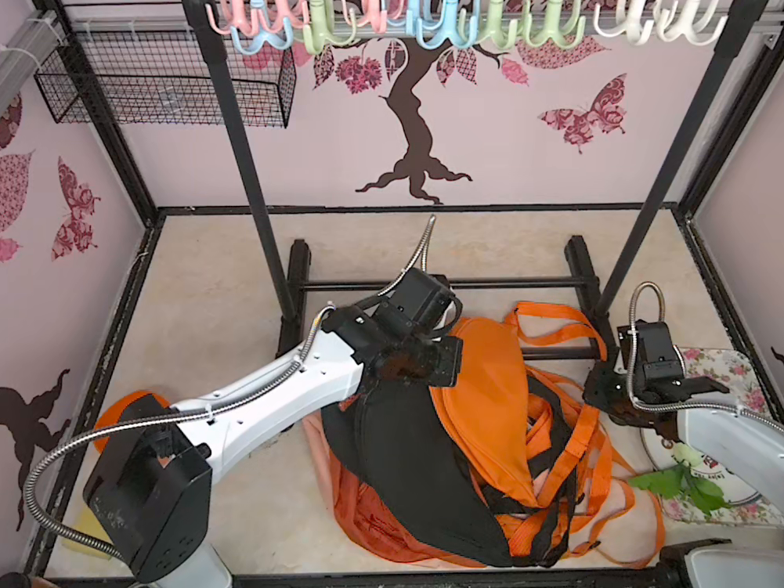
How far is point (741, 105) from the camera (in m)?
1.061
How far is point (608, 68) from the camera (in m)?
1.045
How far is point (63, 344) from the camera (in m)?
0.923
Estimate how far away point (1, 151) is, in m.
0.816
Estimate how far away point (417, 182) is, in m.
1.236
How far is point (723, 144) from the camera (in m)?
1.122
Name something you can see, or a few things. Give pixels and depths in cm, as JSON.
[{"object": "black wire basket", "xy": [137, 81], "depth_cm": 123.5}]
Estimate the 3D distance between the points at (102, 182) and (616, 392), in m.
0.985
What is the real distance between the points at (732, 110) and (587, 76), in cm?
28.7
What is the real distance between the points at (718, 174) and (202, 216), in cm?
109.3
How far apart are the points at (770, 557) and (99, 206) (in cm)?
114.8
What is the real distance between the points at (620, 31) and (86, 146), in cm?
92.8
